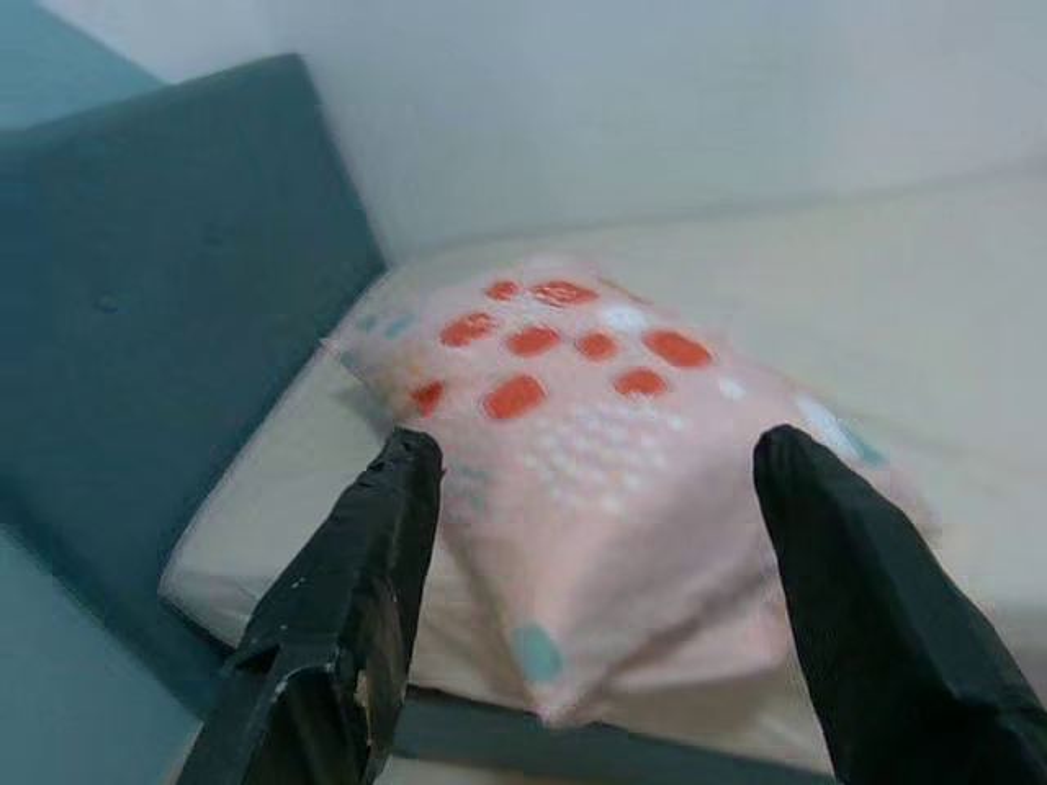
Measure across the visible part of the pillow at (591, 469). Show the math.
Physical size ≈ 32.0 cm
Endpoints: (456, 547), (767, 370)
Size in the image = √((767 - 456)² + (547 - 370)²) = 358 px
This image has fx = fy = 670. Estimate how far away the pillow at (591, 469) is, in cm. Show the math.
Distance = focal length · physical size / size in the image = 670 · 32.0 / 358 = 59.9 cm
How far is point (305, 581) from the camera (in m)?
0.072
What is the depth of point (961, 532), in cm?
56.4
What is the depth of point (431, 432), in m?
0.674
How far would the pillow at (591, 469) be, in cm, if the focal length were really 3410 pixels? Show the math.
Distance = focal length · physical size / size in the image = 3410 · 32.0 / 358 = 304.8 cm
